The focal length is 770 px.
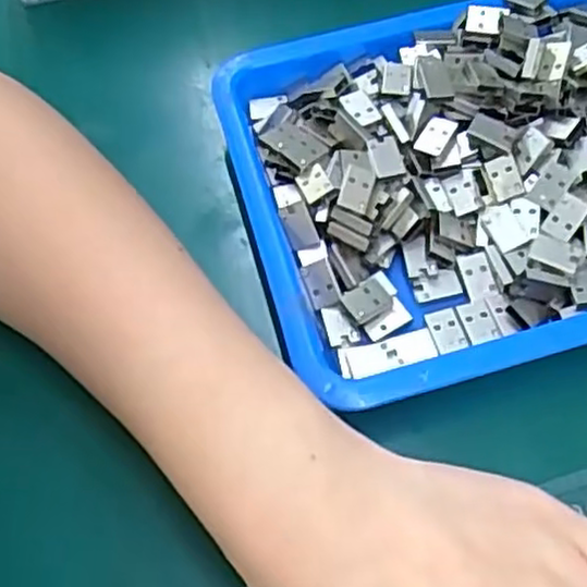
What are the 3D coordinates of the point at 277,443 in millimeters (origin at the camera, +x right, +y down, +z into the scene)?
(-5, 41, 224)

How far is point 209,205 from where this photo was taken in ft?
1.100

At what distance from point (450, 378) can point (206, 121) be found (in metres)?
0.171

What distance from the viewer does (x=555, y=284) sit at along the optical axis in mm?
283

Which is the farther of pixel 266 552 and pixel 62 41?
pixel 62 41

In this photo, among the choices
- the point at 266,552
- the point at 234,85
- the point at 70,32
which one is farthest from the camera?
the point at 70,32

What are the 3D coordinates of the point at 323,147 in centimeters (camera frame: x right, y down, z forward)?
(1.3, -6.1, 31.4)

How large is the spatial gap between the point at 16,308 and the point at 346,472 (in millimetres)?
130

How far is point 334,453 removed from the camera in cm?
22.7

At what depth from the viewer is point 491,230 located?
0.301 meters

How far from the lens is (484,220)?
0.303 m

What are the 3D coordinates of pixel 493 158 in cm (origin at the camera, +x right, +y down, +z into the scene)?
(8.1, -5.5, 30.6)

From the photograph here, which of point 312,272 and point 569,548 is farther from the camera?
point 312,272

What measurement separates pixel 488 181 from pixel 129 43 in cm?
22.7

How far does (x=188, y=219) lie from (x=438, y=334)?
4.67 inches

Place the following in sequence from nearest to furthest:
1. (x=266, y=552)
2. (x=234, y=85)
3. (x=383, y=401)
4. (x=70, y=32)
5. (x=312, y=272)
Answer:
1. (x=266, y=552)
2. (x=383, y=401)
3. (x=312, y=272)
4. (x=234, y=85)
5. (x=70, y=32)

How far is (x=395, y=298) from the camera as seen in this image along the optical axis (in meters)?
0.295

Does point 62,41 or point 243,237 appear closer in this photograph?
point 243,237

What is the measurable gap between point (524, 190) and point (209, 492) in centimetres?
17.0

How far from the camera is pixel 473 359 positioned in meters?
0.266

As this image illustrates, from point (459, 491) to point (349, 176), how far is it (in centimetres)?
12.5

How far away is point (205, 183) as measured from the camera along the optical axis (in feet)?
1.113

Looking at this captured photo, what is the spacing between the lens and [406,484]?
0.231 meters
